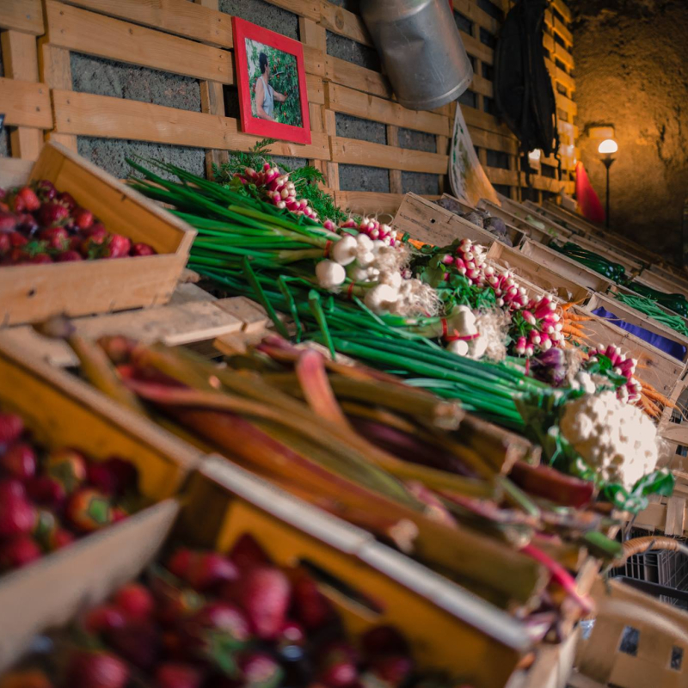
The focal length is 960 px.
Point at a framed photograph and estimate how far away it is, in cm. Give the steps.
Pixel: (271, 83)
Endpoints: (249, 21), (288, 140)
Size in pixels = √((288 - 249)² + (140 - 21)²) = 125 px
Physical size ≈ 30.4 cm
Distance from the camera = focal length × physical size / size in pixels = 960 × 30.4 / 125 = 233.5 cm
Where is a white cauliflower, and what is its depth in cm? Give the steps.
Pixel: (611, 437)
Endpoints: (568, 402), (652, 469)
Size in pixels = √((652 - 568)² + (469 - 402)²) = 107 px
Physical size ≈ 16.4 cm
Distance from the camera = focal length × physical size / size in pixels = 960 × 16.4 / 107 = 147.1 cm
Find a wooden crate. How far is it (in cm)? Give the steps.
Pixel: (439, 224)
Endpoints: (397, 212), (521, 238)
Size in pixels = √((521 - 397)² + (238 - 212)²) = 127 px
Physical size ≈ 33.7 cm
Distance from the camera = focal length × physical size / size in pixels = 960 × 33.7 / 127 = 254.7 cm
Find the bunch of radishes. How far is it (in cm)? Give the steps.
Pixel: (279, 191)
Endpoints: (244, 168), (334, 228)
Size in pixels = √((334 - 244)² + (228 - 168)²) = 108 px
Physical size ≈ 21.9 cm
Distance from the camera = focal length × physical size / size in pixels = 960 × 21.9 / 108 = 194.7 cm
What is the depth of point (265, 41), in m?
2.31
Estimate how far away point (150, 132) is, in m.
2.00
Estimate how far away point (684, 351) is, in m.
2.35
